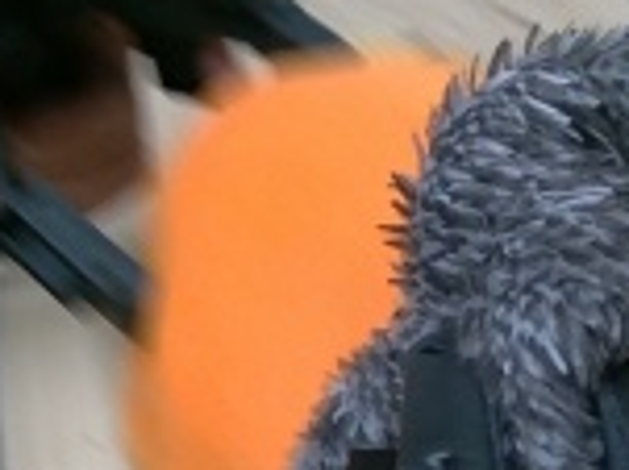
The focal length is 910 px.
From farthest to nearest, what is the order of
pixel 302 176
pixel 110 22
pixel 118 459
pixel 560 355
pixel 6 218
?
pixel 118 459 → pixel 110 22 → pixel 6 218 → pixel 302 176 → pixel 560 355

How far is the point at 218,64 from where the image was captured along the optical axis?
0.244 metres

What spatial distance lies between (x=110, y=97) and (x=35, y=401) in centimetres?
11.9

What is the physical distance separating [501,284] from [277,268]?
52mm

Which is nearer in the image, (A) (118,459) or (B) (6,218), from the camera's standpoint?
(B) (6,218)

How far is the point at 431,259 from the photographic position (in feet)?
0.313

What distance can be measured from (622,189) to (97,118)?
19.3 centimetres

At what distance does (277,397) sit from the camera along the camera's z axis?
12.5 centimetres

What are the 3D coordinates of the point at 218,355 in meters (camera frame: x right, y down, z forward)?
(-0.014, 0.018, 0.136)

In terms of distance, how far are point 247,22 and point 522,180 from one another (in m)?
0.142

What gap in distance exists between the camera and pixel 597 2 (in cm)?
41.5

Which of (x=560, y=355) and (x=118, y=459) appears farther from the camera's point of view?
(x=118, y=459)

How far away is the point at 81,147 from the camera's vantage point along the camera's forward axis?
0.856 feet

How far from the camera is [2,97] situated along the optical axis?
0.247 meters

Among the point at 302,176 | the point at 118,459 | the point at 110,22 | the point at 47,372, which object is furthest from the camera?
the point at 47,372

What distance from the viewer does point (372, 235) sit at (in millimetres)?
127

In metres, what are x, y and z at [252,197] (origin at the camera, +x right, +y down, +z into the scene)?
(-0.009, -0.006, 0.146)

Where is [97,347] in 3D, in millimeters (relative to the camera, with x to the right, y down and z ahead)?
(-76, 41, 333)

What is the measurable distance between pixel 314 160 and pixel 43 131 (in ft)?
0.430

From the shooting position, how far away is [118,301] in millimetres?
177

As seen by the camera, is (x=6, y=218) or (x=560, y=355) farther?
(x=6, y=218)

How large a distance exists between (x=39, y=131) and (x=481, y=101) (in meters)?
0.180

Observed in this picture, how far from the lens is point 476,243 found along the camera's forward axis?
0.304ft
